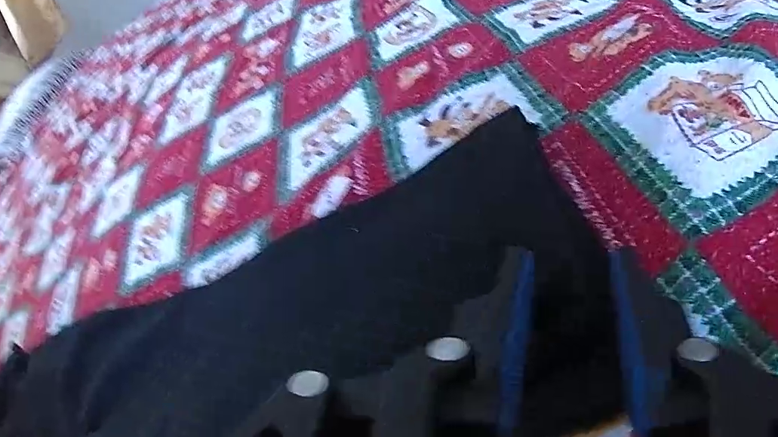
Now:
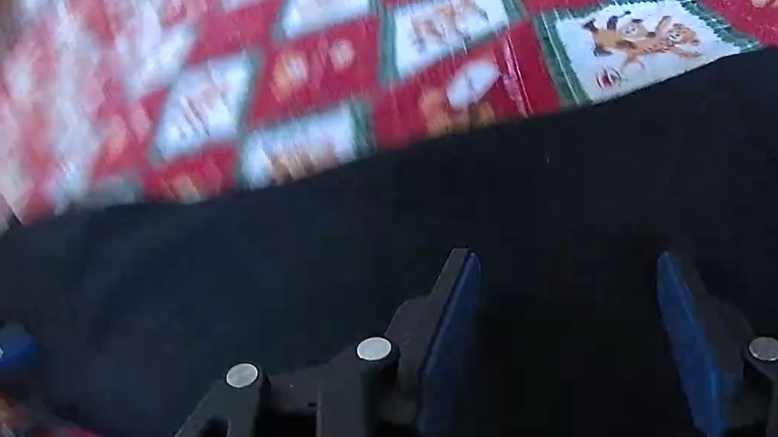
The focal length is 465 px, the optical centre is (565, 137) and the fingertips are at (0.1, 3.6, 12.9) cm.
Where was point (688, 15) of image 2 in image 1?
[511, 88]
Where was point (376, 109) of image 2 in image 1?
[273, 225]
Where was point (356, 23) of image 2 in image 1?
[261, 148]
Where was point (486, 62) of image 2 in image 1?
[342, 173]
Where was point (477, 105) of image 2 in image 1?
[334, 212]
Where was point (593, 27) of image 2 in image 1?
[427, 121]
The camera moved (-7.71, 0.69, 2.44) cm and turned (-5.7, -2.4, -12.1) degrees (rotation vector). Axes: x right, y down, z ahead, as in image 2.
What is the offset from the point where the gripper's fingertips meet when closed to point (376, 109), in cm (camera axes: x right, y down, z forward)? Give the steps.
In image 1: (273, 225)
Lens distortion: too large to triangulate
Estimated depth ~ 23.0 cm
Right of the camera ~ -10.0 cm
Down from the camera ~ -1.5 cm
From the fingertips = (right, down, depth) - fingertips = (-10.0, -1.5, 23.0) - (0.1, 3.6, 12.9) = (-10.1, -5.1, 10.1) cm
Would the fingertips close on that exact spot? no
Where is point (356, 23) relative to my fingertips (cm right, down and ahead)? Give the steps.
In image 1: (261, 148)
Lens distortion: too large to triangulate
Estimated depth ~ 30.2 cm
Right of the camera ~ -15.0 cm
Down from the camera ~ -8.2 cm
From the fingertips = (right, down, depth) - fingertips = (-15.0, -8.2, 30.2) - (0.1, 3.6, 12.9) = (-15.1, -11.8, 17.3) cm
Would the fingertips close on that exact spot? no
